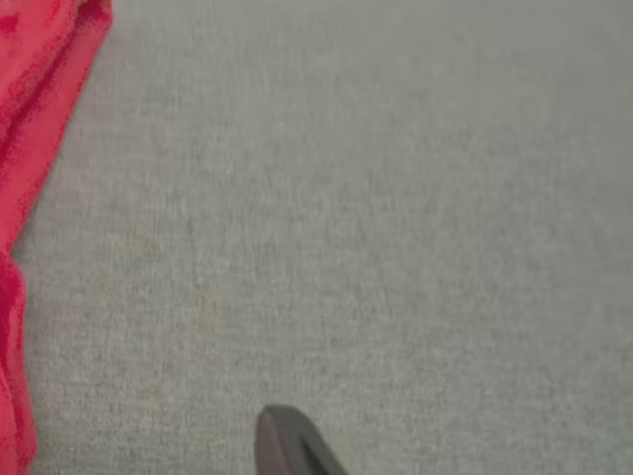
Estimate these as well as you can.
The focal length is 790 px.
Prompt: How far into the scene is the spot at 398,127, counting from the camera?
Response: 313 millimetres

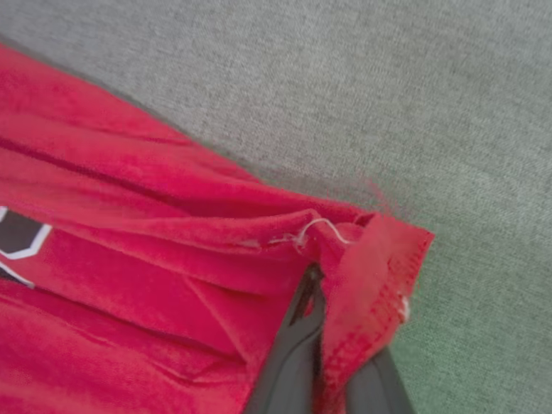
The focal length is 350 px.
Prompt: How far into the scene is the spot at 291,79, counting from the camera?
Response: 134 millimetres

